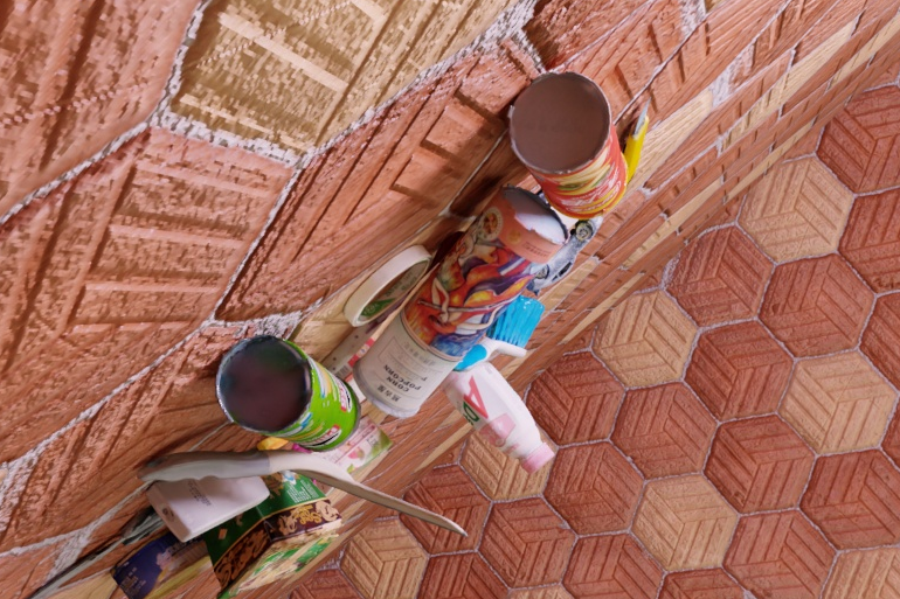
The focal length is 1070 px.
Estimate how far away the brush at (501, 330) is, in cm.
124.0
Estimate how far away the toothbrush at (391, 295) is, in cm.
94.0
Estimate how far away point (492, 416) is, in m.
1.27
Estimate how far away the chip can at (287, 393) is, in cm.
84.1
